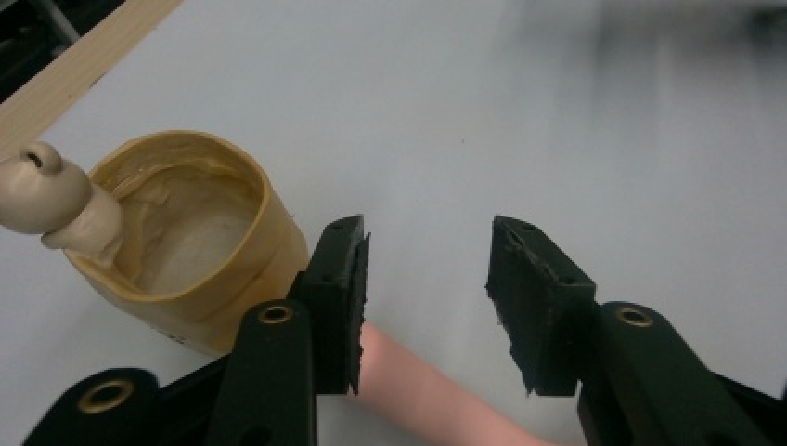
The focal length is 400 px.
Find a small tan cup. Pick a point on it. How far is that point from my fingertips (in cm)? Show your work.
Where the fingertips would meet: at (427, 249), depth ~ 11.4 cm
Small tan cup: at (242, 255), depth ~ 13.0 cm
Ahead = object depth - fingertip depth = 13.0 - 11.4 = 1.6 cm
Right of the fingertips ~ -5.9 cm
Down from the fingertips ~ 0.3 cm
Straight-line distance = sqrt(ahead**2 + right**2 + down**2) = sqrt(1.6**2 + (-5.9)**2 + 0.3**2) = 6.1 cm
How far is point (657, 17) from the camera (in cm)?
31.0
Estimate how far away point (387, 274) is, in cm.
20.7
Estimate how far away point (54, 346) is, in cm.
19.6
